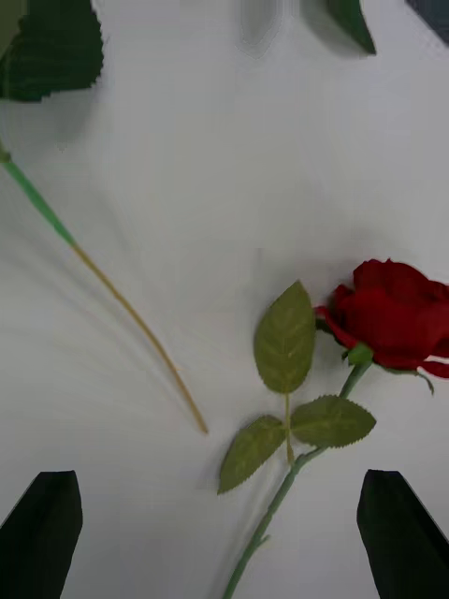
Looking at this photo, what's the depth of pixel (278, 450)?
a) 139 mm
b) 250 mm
b

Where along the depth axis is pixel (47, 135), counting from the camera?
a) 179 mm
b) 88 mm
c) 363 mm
a

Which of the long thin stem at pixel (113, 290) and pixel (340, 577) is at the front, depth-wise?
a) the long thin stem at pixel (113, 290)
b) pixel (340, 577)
a

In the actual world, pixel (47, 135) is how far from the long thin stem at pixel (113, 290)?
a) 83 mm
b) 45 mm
a

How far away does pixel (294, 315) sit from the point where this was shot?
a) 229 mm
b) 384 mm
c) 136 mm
a

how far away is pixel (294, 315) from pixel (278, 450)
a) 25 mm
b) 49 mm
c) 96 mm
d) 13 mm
c

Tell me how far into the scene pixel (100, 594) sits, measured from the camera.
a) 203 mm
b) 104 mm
a

